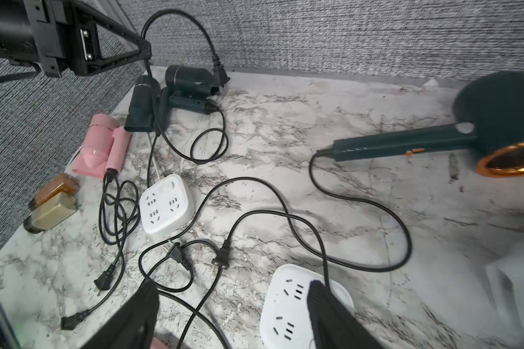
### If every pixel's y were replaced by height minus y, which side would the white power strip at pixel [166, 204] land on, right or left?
left

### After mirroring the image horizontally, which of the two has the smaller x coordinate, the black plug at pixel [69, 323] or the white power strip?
the white power strip

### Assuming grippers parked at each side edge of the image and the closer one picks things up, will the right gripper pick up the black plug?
no

